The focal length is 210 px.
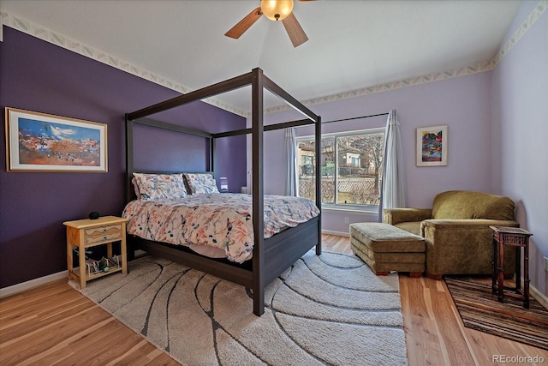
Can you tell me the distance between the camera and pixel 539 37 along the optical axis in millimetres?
2004

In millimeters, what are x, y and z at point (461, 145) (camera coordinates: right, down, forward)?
(2811, -563, 3213)

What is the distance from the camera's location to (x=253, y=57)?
3100 mm

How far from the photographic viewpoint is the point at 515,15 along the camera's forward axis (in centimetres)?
231

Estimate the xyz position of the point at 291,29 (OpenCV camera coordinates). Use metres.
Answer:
(0.17, -1.47, 2.05)

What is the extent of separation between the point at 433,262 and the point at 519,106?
6.48ft

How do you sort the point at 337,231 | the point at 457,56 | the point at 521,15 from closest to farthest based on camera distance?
1. the point at 521,15
2. the point at 457,56
3. the point at 337,231

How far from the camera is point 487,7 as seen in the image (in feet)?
7.35

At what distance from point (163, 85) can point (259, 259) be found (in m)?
3.19

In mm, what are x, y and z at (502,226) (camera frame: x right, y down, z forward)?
(2284, 437, 2150)

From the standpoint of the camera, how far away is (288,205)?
2.49 m

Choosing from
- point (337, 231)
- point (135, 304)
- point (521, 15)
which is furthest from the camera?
point (337, 231)

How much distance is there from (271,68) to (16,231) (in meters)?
3.64

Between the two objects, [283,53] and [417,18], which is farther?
[283,53]

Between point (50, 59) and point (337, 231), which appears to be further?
point (337, 231)

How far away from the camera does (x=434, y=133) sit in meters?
3.36

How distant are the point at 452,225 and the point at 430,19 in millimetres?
2286

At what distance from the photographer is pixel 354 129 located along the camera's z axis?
3971 mm

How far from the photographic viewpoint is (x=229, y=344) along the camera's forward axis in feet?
4.76

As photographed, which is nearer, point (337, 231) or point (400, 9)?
point (400, 9)

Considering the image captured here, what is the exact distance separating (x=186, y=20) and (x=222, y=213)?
7.20ft

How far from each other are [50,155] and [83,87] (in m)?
0.90

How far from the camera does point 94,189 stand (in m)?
2.69
